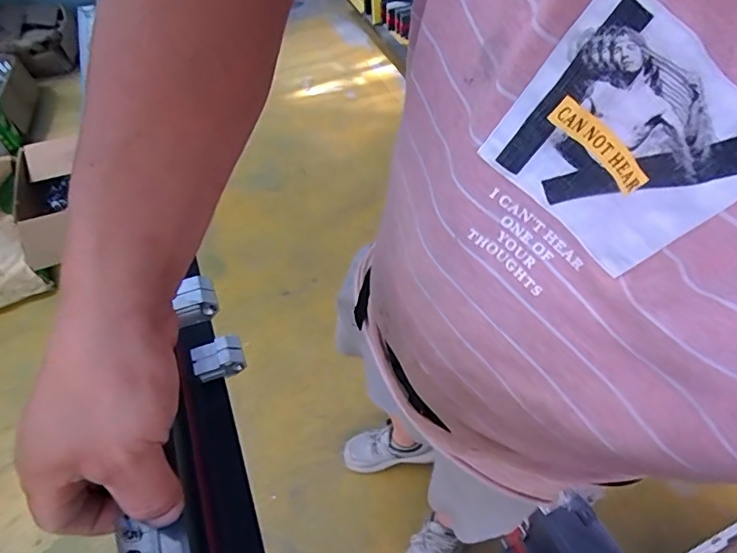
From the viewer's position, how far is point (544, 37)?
20.1 cm

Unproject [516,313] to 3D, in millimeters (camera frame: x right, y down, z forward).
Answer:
(89, 22, 296)

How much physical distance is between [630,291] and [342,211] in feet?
5.307

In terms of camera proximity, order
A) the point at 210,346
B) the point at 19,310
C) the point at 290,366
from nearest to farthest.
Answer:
the point at 210,346
the point at 290,366
the point at 19,310

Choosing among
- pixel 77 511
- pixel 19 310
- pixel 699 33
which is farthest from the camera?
pixel 19 310

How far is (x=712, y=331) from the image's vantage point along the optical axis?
0.214 metres

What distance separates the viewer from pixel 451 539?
1111mm

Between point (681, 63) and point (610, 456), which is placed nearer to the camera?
point (681, 63)

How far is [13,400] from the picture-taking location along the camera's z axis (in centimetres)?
143.2

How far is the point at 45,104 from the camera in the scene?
221.5cm

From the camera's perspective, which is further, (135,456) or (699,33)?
(135,456)

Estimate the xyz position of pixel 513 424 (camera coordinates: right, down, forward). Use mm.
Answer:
(99, 101, 336)

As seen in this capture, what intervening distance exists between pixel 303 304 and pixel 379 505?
651 millimetres

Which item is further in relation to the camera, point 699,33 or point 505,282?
point 505,282

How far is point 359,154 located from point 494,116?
2090mm

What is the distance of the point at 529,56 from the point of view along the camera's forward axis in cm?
20.8

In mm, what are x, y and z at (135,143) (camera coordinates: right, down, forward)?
(-103, -59, 218)

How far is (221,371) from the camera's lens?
0.415 meters

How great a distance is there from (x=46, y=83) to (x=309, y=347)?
6.305 feet

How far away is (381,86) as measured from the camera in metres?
2.405

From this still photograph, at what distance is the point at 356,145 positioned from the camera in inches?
89.30

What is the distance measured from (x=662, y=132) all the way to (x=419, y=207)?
0.152 metres

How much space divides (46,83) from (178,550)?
2717 millimetres
